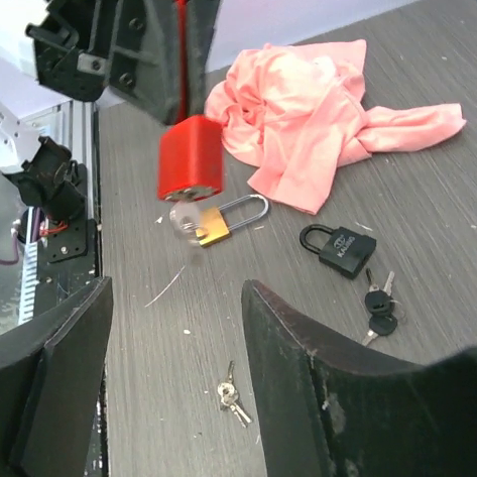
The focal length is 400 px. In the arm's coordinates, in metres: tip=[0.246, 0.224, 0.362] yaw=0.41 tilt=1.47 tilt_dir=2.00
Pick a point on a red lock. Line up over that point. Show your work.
Red lock: pixel (191, 151)
Spot straight below the gripper: (255, 429)
Offset right in the picture ~ 0.010 m (as if seen from straight overhead; perspective puts the point's pixel left of the landing spot)
Offset up in the picture ~ 0.052 m
Picture right, in the arm's axes = (cos(yaw), sin(yaw)) = (cos(0.41), sin(0.41)) = (0.917, 0.399)
Picture up, in the arm's axes = (-sin(yaw), cos(yaw)) = (-0.399, 0.917)
Move = offset right * picture right + offset up * picture up = 0.010 * (0.917, 0.399) + 0.052 * (-0.399, 0.917) = (-0.012, 0.052) m
Target = tip + move = (0.246, 0.224) + (-0.012, 0.052) = (0.234, 0.276) m
Length of the move = sqrt((-0.012)**2 + 0.052**2) = 0.053 m
Lined up already (within 0.02 m)? 0.053 >= 0.02, so no
